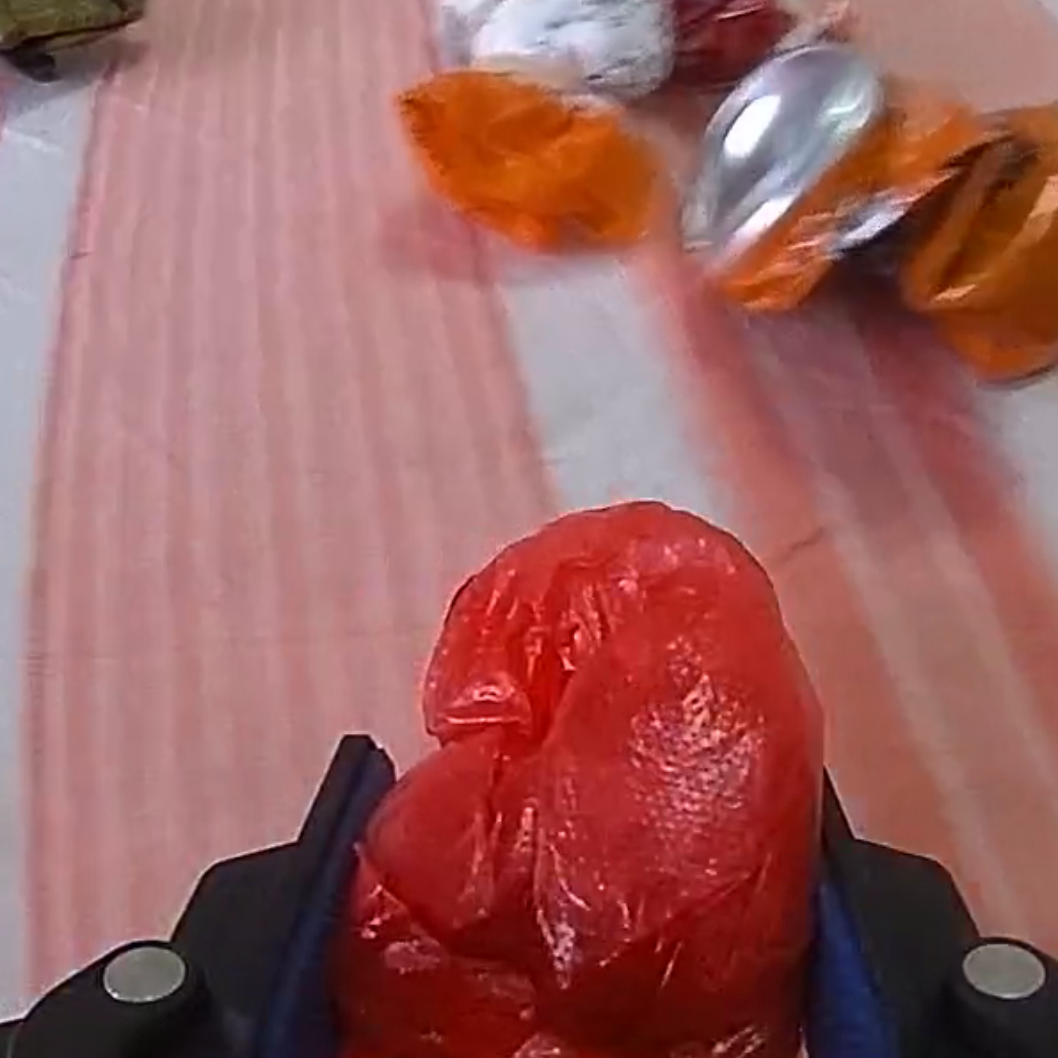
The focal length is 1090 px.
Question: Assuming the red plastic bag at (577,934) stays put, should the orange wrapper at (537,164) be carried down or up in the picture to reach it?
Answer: Down.

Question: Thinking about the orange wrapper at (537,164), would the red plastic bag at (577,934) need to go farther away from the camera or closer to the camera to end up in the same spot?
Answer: Farther.

